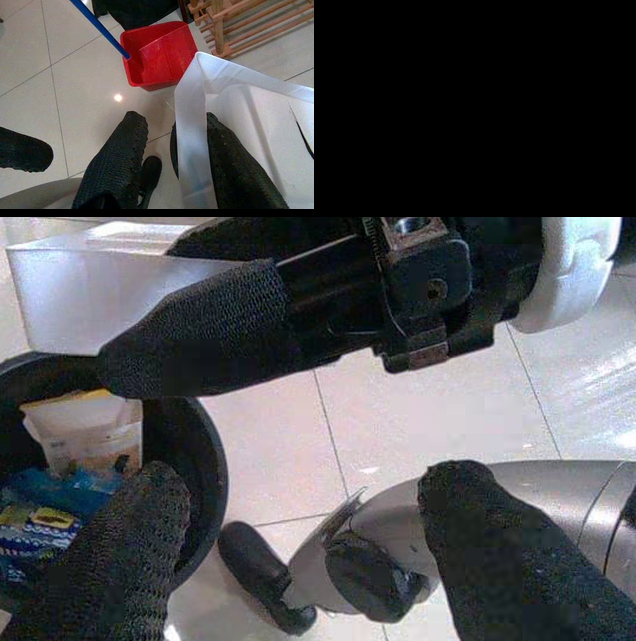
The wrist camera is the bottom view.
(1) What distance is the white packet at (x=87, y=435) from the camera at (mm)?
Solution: ~505 millimetres
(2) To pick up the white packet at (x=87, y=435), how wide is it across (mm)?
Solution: ~108 millimetres
